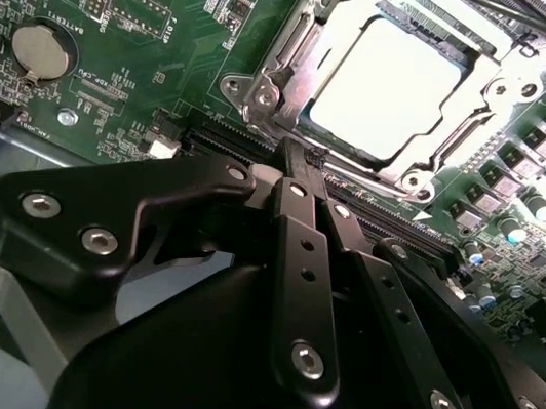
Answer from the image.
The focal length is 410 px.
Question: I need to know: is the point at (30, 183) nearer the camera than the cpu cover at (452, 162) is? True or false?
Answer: true

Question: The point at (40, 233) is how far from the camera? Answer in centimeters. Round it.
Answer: 7 centimeters.

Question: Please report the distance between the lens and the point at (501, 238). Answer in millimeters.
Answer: Its depth is about 192 millimeters.

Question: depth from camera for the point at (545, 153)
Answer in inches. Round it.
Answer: Looks like 6 inches.

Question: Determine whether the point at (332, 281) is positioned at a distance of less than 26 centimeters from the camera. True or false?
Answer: true

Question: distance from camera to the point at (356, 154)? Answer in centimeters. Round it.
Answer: I'd say 16 centimeters.

